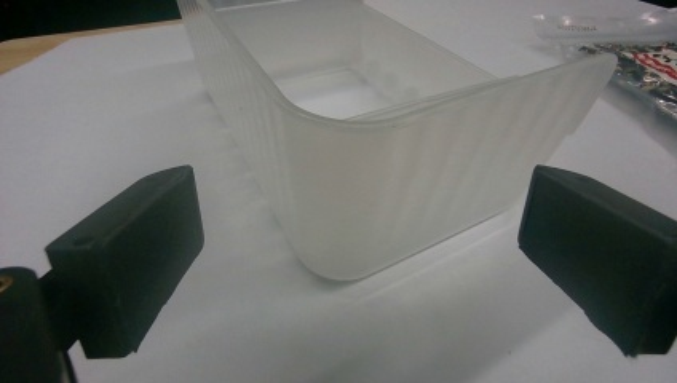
The spot at (x=447, y=177) sits deeper in the scene than the spot at (x=312, y=171), by 0.9 inches.
The range from the camera to the frosted plastic container @ (x=384, y=182) is 4.1 inches.
Depth-wise, of the spot at (x=535, y=318) and the spot at (x=431, y=77), the nearer is the spot at (x=535, y=318).
The spot at (x=422, y=347) and the spot at (x=85, y=134) differ in depth, and the closer of them is the spot at (x=422, y=347).
